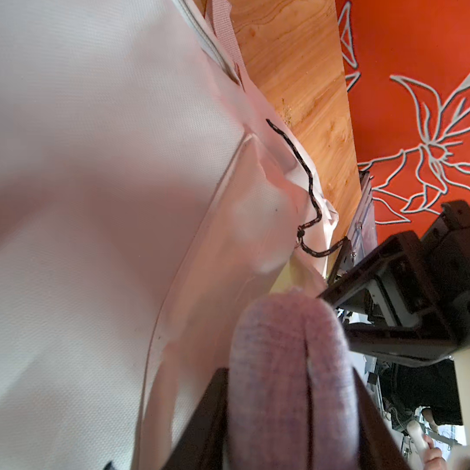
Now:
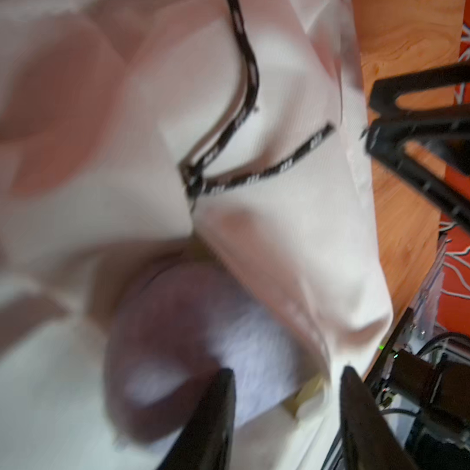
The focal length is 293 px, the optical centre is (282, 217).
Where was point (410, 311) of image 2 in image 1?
[348, 241]
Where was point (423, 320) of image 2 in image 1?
[362, 248]
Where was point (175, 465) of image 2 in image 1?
on the gripper
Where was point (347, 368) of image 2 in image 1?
moved
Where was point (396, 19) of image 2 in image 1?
out of view
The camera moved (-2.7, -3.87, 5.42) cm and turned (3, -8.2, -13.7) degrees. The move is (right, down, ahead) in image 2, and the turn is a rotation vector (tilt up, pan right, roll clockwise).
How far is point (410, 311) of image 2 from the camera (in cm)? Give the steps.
In image 1: (348, 241)
Lens distortion: small, but non-square pixels can throw off triangulation
Depth: about 51.3 cm
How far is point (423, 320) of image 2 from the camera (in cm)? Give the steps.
In image 1: (362, 248)
Lens distortion: small, but non-square pixels can throw off triangulation
Depth: about 62.7 cm
